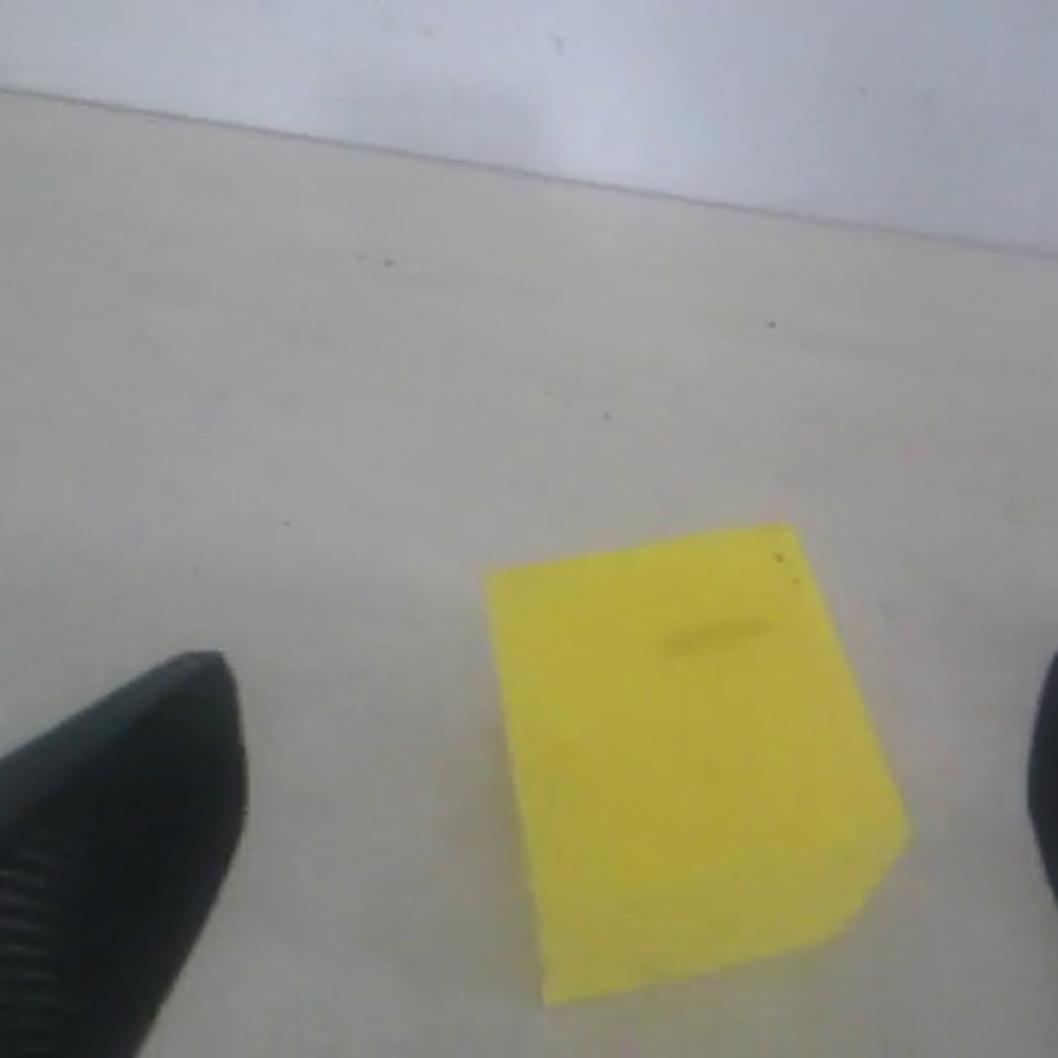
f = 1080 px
What is the distance between the camera and the yellow cube? Report lengths in cm.
Answer:
17.6 centimeters
With the gripper opened to 9 centimeters, will the yellow cube fit between the fingers? (Y/N)
Answer:
Y
